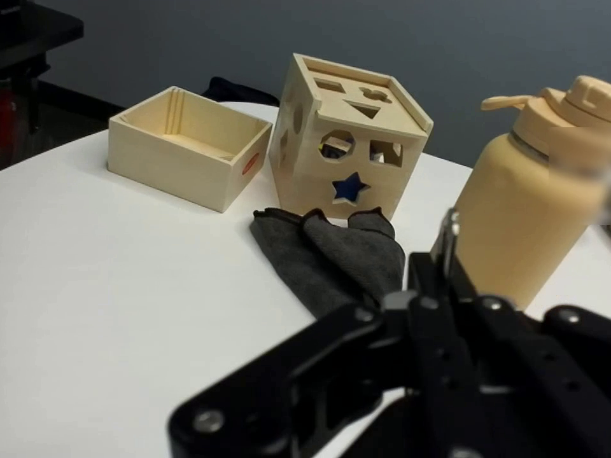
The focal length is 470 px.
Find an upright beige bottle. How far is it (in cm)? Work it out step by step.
Position in the image: (511, 223)
Edge pixels: (473, 170), (603, 207)
Span in the image = √((603 - 473)² + (207 - 170)²) = 135 px
Actual span ≈ 8.9 cm
Distance = focal length · actual span / span in the image = 470 · 8.9 / 135 = 31.0 cm
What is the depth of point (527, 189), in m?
0.305
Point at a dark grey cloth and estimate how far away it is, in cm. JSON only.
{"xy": [332, 264], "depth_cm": 45.4}
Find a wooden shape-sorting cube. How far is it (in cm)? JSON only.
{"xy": [301, 155], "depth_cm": 49.5}
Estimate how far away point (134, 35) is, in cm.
176.1
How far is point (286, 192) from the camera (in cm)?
53.3
